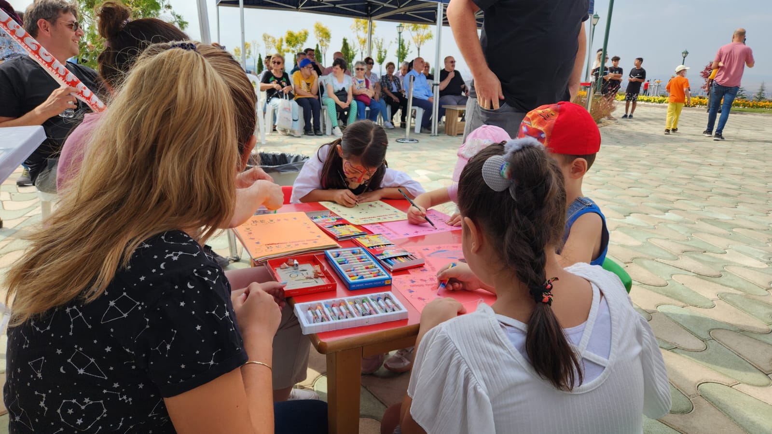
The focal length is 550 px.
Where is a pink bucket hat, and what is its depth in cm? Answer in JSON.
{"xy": [478, 145], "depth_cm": 171.9}
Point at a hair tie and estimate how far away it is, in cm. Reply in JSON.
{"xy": [503, 166], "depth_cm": 86.4}
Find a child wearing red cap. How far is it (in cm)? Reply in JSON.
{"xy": [574, 164], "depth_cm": 136.0}
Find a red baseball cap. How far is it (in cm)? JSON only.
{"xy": [562, 129], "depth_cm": 134.7}
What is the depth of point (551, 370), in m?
0.81
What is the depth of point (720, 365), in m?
1.78
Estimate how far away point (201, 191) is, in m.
0.84
